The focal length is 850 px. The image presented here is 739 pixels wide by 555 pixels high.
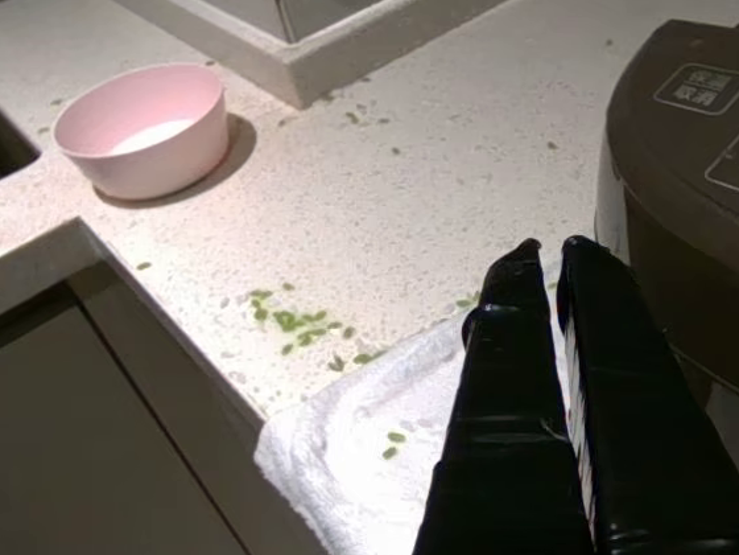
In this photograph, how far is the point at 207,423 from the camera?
30.42 inches

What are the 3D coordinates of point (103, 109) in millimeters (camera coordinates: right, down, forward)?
(-189, -121, 652)

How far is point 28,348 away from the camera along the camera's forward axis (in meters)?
0.656

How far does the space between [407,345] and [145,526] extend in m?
0.459

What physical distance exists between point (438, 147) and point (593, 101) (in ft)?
0.372

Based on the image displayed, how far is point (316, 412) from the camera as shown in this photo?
0.419 metres

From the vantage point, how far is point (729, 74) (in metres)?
0.219

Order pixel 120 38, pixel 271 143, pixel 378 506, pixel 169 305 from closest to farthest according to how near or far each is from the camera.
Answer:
pixel 378 506 < pixel 169 305 < pixel 271 143 < pixel 120 38

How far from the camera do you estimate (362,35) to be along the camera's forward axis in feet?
2.160

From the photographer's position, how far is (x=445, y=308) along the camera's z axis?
18.02 inches

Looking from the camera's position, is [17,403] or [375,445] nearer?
[375,445]

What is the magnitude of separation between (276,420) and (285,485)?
0.033 m

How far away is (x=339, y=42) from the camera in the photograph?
0.651 m

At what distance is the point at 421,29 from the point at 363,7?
0.052 m

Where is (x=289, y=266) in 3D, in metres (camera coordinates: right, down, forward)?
(-0.046, -0.006, 0.521)

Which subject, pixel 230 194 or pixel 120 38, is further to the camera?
pixel 120 38

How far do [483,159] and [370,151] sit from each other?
0.271ft

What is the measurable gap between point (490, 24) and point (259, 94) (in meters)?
0.195

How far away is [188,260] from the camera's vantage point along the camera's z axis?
0.550 meters

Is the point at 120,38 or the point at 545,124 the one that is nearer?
the point at 545,124

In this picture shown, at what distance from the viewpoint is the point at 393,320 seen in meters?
0.461

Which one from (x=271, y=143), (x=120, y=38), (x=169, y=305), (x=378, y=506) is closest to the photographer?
(x=378, y=506)

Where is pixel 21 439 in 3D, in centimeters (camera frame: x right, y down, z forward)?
(-26.1, 12.4, 68.5)
